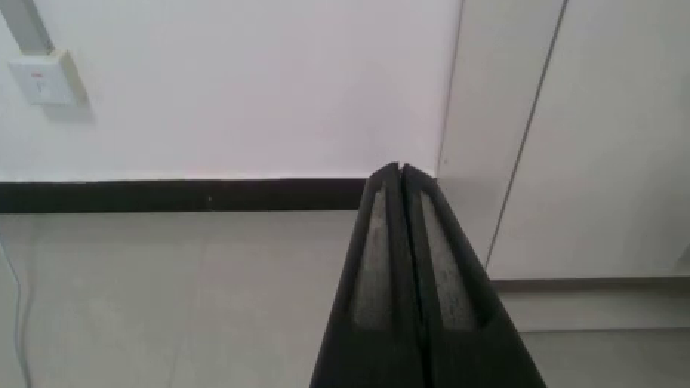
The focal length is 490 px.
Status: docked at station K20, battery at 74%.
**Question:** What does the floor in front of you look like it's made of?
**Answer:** It looks like it's made of smooth, pale tiles.

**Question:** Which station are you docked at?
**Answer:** I'm docked at station K20.

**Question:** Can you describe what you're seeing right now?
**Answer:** I see a closed black gripper pointing out over a pale floor, with a white wall with a dark baseboard ahead and a light-coloured cabinet on the right.

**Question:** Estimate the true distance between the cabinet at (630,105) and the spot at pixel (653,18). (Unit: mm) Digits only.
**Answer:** 69

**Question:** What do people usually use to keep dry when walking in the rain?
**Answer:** An umbrella or a raincoat.

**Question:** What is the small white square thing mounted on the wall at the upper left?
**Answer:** It looks like a wall-mounted electrical box, such as a switch or socket.

